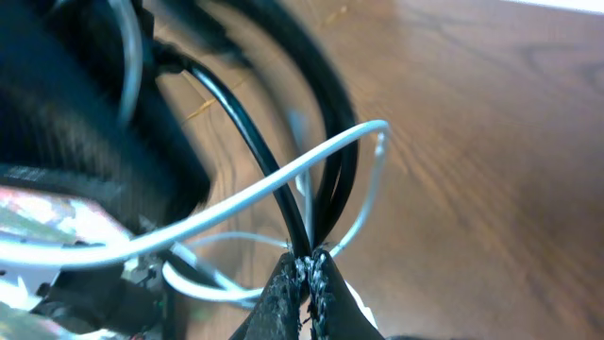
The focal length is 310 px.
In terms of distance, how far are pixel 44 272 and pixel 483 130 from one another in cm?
53.9

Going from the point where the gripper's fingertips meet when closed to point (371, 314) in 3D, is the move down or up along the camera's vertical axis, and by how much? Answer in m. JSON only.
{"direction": "down", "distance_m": 0.116}

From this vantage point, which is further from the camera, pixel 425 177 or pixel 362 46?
pixel 362 46

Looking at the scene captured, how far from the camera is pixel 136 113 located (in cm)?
7.9

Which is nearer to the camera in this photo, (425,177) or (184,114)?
(425,177)

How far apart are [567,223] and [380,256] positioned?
178 mm

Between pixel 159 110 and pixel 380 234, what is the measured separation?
32.9 cm

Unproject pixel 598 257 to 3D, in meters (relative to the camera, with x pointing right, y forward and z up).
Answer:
(0.253, 0.257, -0.075)

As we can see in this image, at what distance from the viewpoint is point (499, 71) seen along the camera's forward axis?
0.437 metres

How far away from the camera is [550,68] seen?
0.399 meters

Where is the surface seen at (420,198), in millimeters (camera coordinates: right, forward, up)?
(147, 371, -37)

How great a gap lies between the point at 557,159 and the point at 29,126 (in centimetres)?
42.1

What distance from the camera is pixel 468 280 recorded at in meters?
0.292

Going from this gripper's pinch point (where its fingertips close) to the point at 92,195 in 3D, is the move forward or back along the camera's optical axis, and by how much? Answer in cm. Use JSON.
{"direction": "back", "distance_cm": 2.3}

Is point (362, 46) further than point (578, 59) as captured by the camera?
Yes

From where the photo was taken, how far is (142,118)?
0.079 m

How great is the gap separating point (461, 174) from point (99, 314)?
457mm

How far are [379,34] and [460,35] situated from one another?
17.9 centimetres

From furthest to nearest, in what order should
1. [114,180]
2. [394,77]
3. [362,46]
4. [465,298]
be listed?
[362,46] > [394,77] > [465,298] > [114,180]

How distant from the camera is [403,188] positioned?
0.391 meters

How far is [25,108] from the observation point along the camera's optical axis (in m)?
0.067

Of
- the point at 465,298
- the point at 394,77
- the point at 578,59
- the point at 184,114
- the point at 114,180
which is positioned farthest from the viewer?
the point at 184,114

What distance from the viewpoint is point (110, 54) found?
0.082m

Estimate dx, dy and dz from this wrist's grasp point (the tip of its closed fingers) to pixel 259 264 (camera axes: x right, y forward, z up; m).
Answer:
(-0.056, 0.331, -0.100)

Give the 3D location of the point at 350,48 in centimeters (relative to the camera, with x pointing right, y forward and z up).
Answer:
(11.6, 68.6, 26.9)

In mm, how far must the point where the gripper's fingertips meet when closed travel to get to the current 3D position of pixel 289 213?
21

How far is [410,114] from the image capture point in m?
0.468
